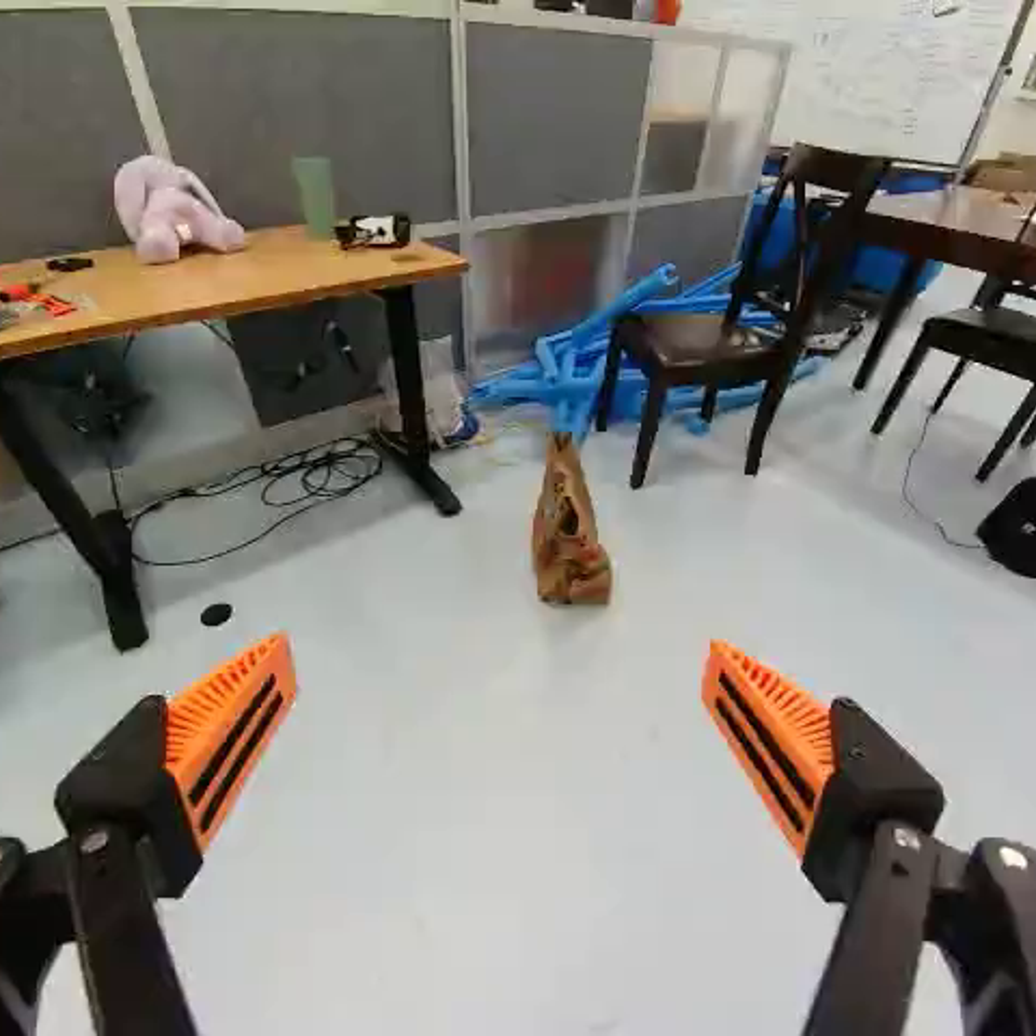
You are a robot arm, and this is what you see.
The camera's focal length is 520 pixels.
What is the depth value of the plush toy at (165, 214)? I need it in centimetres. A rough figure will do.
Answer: 114 centimetres.
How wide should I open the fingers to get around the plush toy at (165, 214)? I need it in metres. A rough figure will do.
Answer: 0.22 metres.
